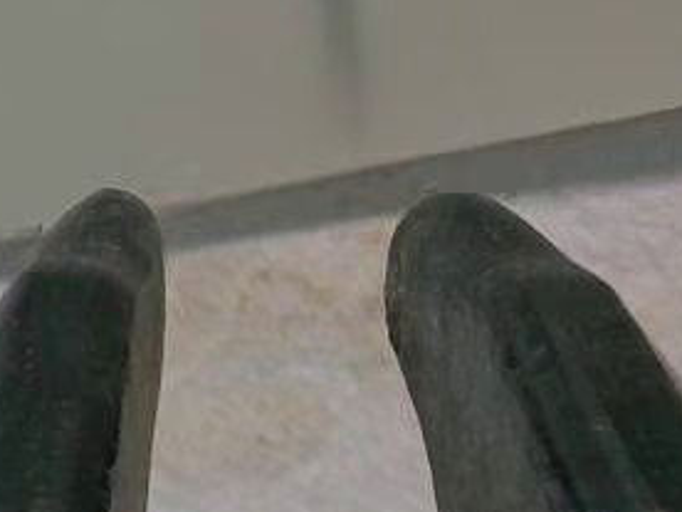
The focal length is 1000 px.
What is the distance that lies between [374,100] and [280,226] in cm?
2.4

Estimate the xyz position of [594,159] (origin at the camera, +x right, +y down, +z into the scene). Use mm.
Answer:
(30, -12, 125)

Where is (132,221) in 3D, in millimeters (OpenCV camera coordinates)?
(-21, -3, 98)

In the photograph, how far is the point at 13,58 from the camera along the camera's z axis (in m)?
0.134

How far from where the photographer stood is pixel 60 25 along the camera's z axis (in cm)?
13.0

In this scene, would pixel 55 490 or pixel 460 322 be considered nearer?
pixel 55 490

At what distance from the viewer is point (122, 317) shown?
0.073m

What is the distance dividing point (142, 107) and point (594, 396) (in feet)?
0.278

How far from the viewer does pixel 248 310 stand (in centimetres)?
14.9

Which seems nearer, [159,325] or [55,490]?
[55,490]

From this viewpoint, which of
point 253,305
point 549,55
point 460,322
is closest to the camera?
point 460,322

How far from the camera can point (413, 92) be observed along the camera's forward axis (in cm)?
12.5

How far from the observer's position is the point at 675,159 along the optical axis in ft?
0.404

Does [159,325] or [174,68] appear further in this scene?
[174,68]

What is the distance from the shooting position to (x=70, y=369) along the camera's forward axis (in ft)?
0.217

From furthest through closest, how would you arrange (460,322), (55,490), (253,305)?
(253,305), (460,322), (55,490)

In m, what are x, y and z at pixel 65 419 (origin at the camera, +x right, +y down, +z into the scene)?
(-0.018, 0.010, 0.063)

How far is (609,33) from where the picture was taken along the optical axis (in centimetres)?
11.6

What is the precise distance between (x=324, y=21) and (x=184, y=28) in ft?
0.062

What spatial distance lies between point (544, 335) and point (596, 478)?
0.47 inches

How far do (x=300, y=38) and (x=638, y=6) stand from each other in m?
0.039

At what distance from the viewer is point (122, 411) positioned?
6.7cm
